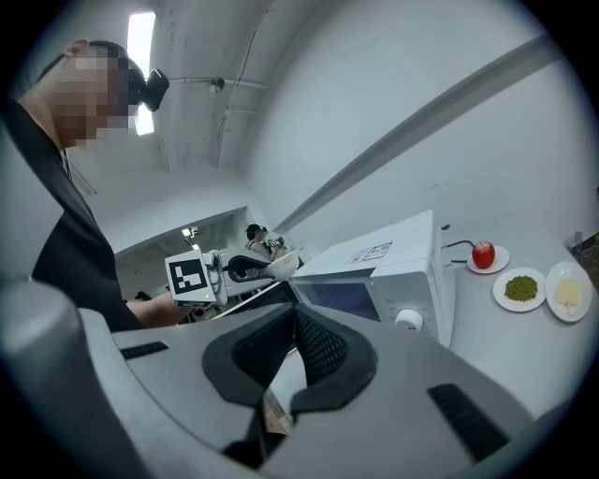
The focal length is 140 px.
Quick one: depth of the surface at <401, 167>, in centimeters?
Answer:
93.1 centimetres
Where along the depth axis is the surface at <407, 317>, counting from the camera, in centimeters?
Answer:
14.8 centimetres
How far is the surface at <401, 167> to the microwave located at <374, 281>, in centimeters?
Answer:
120.3 centimetres
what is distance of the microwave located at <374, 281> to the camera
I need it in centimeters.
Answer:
18.8 centimetres
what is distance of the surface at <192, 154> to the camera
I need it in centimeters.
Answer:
203.2 centimetres
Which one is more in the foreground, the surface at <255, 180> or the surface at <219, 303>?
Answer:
the surface at <219, 303>
